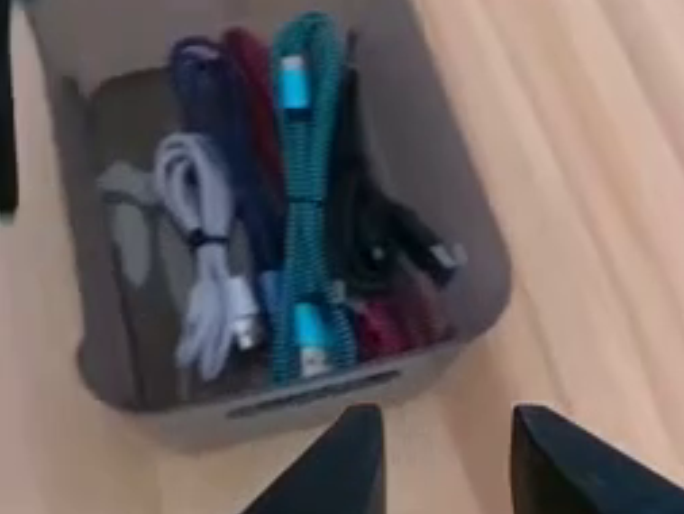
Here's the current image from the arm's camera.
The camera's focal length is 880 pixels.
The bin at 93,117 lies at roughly 38.9 centimetres from the camera.
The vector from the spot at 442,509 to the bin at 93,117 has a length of 22.3 centimetres.
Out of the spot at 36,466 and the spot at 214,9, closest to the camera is the spot at 36,466.
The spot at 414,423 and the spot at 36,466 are 14.3 centimetres apart.
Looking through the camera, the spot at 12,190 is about 22.8 centimetres away.
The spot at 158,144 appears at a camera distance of 38.3 centimetres.
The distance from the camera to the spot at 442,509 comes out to 32.6 centimetres.
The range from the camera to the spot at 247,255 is 34.9 centimetres.
